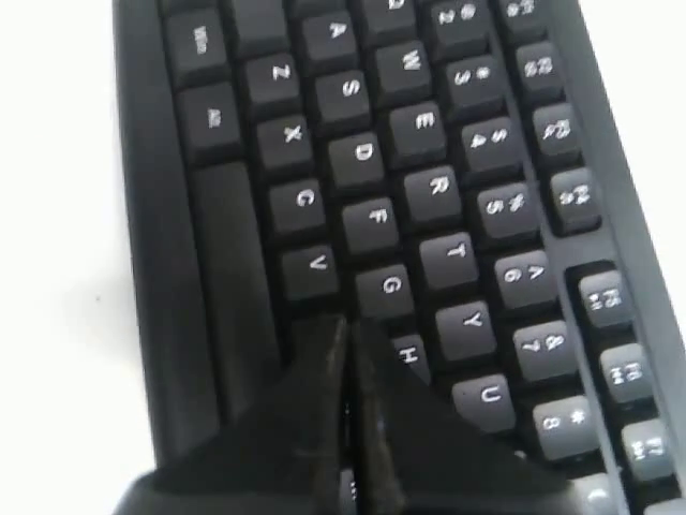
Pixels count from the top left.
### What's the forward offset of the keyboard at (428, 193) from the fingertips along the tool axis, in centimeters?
about 4.2 centimeters

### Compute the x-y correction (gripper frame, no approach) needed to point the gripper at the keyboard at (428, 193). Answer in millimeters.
right by 23 millimeters, then up by 33 millimeters

